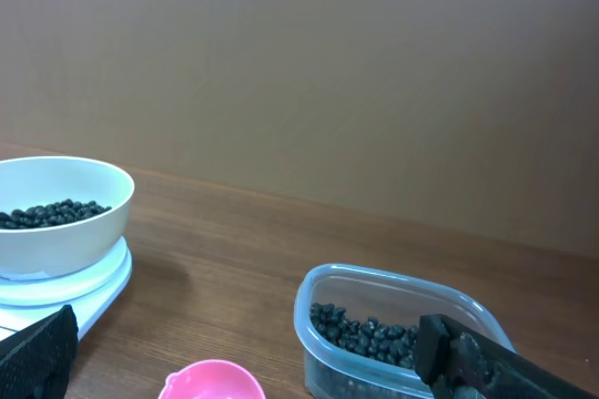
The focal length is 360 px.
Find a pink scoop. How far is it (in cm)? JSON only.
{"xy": [213, 378], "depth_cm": 25.3}
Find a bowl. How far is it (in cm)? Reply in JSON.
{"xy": [36, 254], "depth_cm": 28.4}
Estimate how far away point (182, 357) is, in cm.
31.0
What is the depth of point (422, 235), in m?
0.566
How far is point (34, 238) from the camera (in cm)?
27.5
